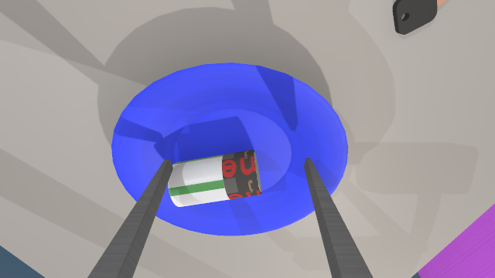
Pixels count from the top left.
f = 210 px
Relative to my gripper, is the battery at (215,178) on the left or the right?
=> left
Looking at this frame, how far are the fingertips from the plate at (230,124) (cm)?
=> 2.7 cm
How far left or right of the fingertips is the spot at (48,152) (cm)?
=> 14.8 cm left
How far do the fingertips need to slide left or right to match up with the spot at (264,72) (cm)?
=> 1.5 cm right
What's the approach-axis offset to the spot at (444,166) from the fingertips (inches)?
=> 1.2 in
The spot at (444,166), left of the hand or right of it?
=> right
